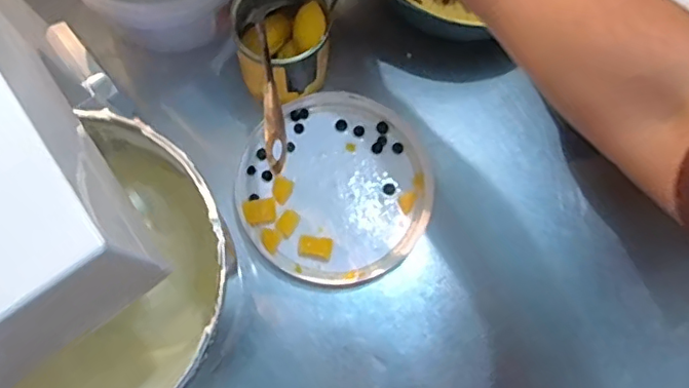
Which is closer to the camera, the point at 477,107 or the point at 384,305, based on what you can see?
the point at 384,305

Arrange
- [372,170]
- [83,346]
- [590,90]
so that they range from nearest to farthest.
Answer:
[590,90], [83,346], [372,170]

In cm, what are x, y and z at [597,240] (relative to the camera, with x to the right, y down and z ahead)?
(26.4, 4.6, 64.3)

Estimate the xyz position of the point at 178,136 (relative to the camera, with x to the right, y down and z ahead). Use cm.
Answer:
(-18.9, -6.7, 65.2)

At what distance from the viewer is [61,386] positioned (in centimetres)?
47.4

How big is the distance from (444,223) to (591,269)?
0.157 m

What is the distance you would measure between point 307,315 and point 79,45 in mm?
351

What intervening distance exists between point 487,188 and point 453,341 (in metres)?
0.164

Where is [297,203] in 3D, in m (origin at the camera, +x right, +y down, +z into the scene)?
(-0.051, 0.008, 0.629)

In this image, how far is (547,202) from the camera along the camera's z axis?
0.645 m

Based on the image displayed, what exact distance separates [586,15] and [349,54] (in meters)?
0.413

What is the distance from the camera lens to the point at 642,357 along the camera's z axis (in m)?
0.620

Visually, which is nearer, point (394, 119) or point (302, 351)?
point (302, 351)

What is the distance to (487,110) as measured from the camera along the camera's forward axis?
680mm

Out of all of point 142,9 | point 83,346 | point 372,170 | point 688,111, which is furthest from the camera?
point 372,170

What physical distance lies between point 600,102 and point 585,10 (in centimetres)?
5.8

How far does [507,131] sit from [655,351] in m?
0.259

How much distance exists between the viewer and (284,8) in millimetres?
595

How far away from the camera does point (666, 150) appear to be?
13.50 inches

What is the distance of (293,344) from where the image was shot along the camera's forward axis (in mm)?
593

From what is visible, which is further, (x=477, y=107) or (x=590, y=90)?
(x=477, y=107)

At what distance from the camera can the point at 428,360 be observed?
599 millimetres

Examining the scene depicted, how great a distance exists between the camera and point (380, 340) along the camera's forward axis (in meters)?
0.599
